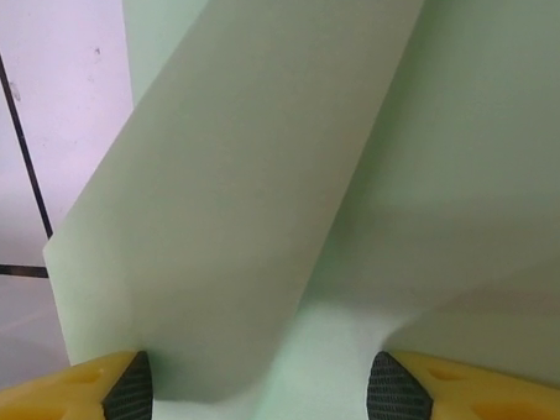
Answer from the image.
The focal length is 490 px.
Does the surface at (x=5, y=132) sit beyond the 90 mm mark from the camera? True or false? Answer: True.
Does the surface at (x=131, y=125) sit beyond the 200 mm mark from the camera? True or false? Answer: False.
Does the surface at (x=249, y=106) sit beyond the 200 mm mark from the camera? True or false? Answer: False.
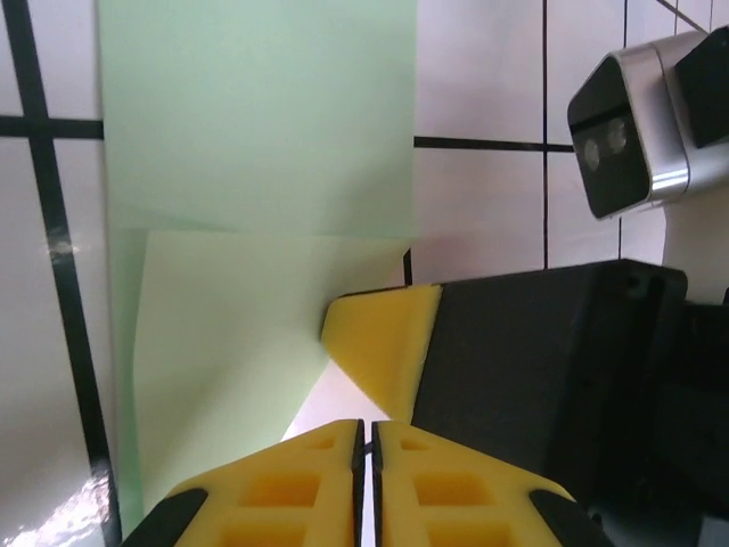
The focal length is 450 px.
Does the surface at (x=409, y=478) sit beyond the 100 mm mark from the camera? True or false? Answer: False.
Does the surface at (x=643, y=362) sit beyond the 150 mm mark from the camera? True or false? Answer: False.
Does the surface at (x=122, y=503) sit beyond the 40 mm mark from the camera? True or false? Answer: True.
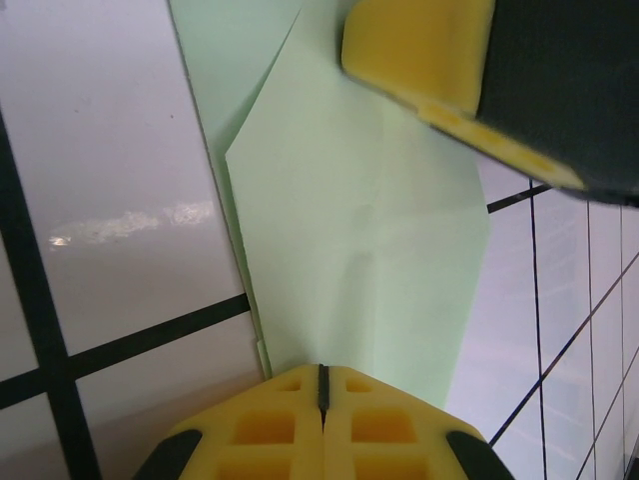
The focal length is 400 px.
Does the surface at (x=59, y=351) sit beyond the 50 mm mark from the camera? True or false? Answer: True.
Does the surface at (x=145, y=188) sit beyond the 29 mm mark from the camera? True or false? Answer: True.
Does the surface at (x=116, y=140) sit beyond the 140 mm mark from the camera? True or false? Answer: False.
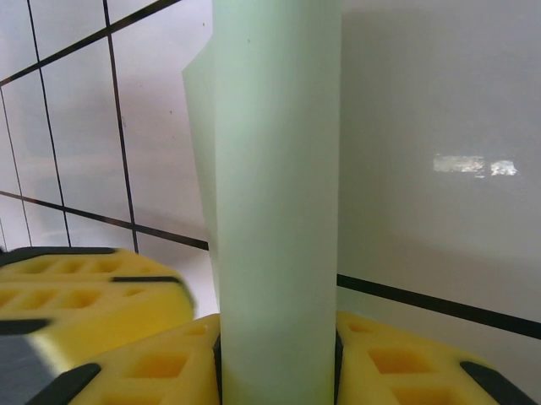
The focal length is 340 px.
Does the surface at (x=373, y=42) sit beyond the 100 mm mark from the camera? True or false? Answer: False.
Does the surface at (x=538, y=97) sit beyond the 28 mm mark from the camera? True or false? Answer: True.
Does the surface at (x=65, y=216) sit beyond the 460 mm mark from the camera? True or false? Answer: False.
